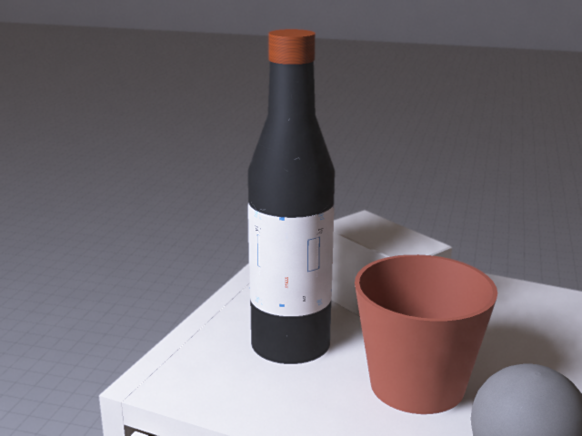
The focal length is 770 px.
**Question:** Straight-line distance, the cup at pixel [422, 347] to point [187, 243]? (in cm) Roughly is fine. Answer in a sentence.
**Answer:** The estimated distance from point [187, 243] to the cup at pixel [422, 347] is 101 cm.

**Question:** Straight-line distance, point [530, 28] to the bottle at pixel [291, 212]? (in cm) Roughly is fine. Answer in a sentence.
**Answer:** The estimated distance from the bottle at pixel [291, 212] to point [530, 28] is 304 cm.

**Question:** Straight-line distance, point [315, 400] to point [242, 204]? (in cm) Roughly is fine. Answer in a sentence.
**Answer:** The estimated distance from point [242, 204] to point [315, 400] is 113 cm.

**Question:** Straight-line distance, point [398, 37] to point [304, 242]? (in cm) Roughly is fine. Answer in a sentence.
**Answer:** The estimated distance from point [304, 242] to point [398, 37] is 305 cm.

